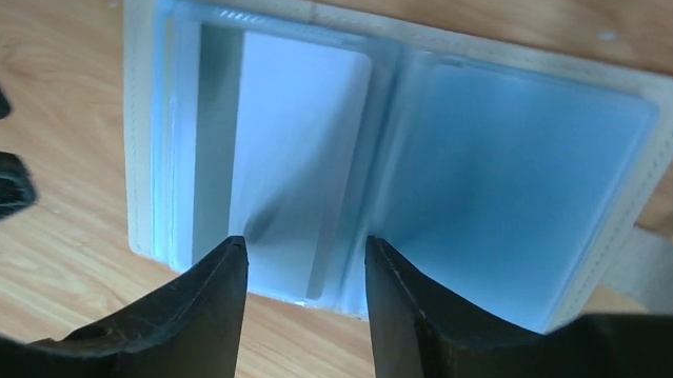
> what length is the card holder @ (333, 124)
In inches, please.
Roughly 6.5 inches.
